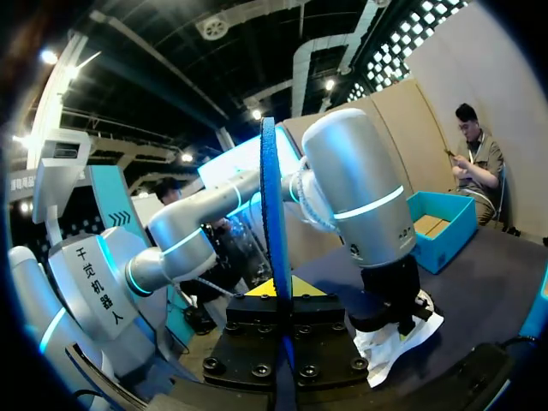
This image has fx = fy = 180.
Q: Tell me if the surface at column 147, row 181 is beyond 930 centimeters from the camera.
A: no
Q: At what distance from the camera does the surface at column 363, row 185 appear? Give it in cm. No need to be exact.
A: about 17 centimeters
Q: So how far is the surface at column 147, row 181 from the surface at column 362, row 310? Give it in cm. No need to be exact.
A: about 638 centimeters
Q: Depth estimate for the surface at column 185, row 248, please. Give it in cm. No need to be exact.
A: about 36 centimeters
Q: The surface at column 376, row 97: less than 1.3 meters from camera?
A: no
